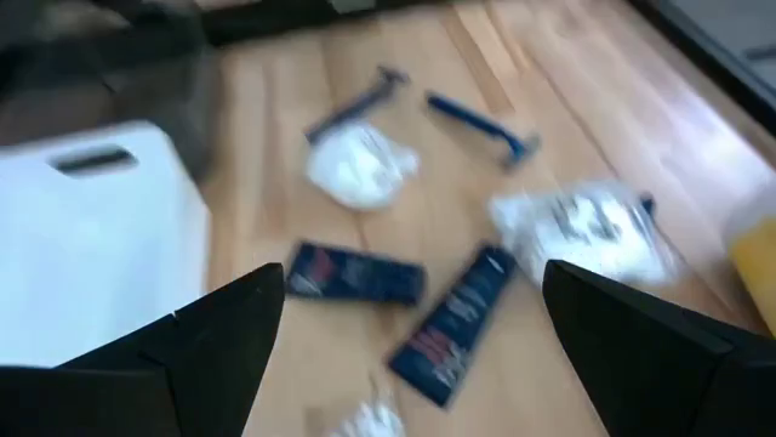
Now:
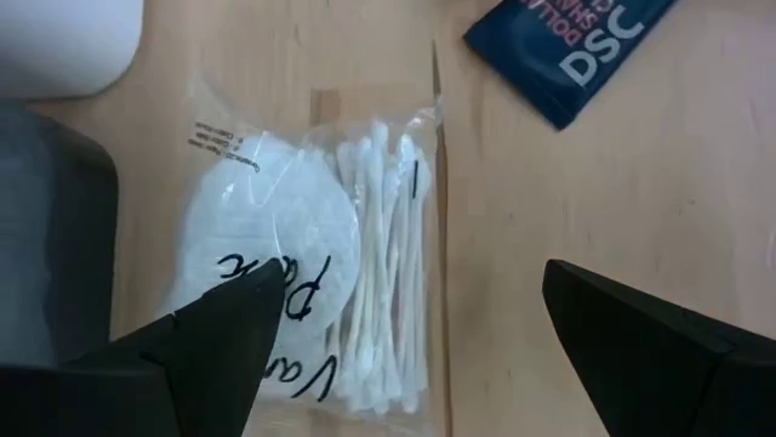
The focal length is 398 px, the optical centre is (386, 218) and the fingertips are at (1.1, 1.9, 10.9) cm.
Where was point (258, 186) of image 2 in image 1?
out of view
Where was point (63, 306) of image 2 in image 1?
out of view
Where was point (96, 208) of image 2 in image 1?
out of view
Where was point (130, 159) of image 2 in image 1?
out of view
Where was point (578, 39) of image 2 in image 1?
[439, 358]
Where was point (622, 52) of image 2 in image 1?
[462, 364]
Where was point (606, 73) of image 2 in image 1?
[459, 376]
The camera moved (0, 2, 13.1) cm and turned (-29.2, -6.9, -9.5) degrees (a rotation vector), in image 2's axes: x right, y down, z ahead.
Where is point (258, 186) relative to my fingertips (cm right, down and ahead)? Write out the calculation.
Match in image 1: out of view, so can't triangulate
Depth by eye ~ 13.7 cm
Right of the camera = (x - centre x) * depth / focal length = (258 - 386) * 13.7 / 398 = -4.4 cm
Down from the camera = (y - centre y) * depth / focal length = (186 - 218) * 13.7 / 398 = -1.1 cm
From the fingertips = (right, down, depth) - fingertips = (-4.4, -1.1, 13.7) - (1.1, 1.9, 10.9) = (-5.5, -3.0, 2.8) cm
Between the fingers? no
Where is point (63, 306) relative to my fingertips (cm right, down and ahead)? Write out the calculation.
Match in image 1: out of view, so can't triangulate
Depth by eye ~ 12.2 cm
Right of the camera = (x - centre x) * depth / focal length = (63 - 386) * 12.2 / 398 = -9.9 cm
Down from the camera = (y - centre y) * depth / focal length = (306 - 218) * 12.2 / 398 = 2.7 cm
From the fingertips = (right, down, depth) - fingertips = (-9.9, 2.7, 12.2) - (1.1, 1.9, 10.9) = (-11.0, 0.8, 1.3) cm
Between the fingers? no
